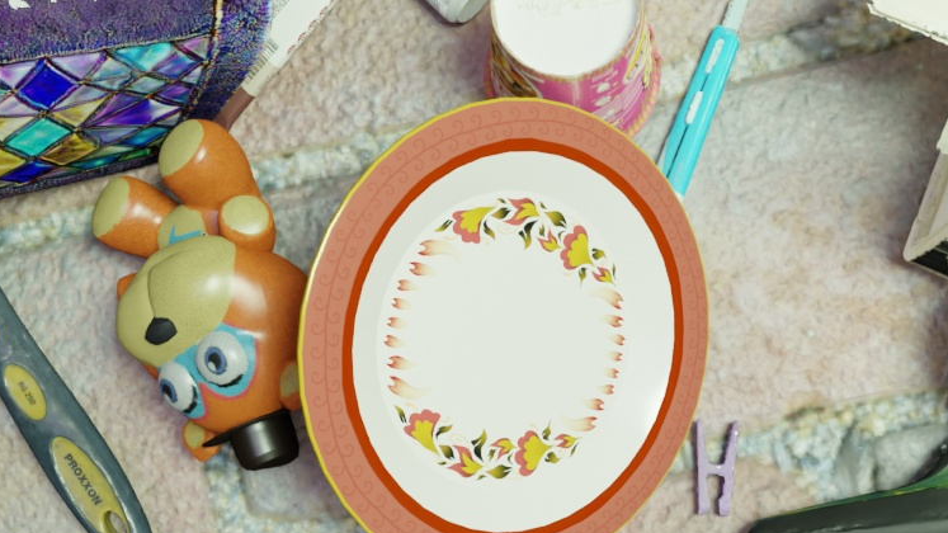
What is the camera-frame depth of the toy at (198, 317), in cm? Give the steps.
Opposite edges: (125, 175), (272, 468)
True size across the line of sight ≈ 16.7 cm
Size in the image = sqrt((272 - 125)^2 + (468 - 175)^2) = 328 px
Focal length ≈ 1160 px
Depth = focal length * true size / size in the image = 1160 * 16.7 / 328 = 59.1 cm
